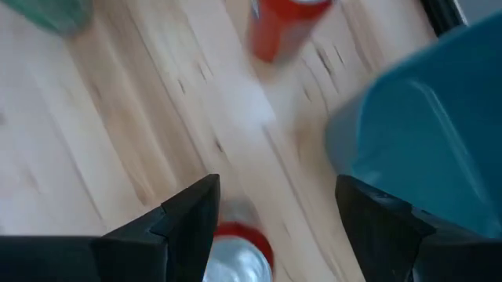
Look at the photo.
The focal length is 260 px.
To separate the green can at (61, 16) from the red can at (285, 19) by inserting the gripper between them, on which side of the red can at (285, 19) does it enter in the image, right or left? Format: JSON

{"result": "left"}

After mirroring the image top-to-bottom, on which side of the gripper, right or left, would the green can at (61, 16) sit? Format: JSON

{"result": "left"}

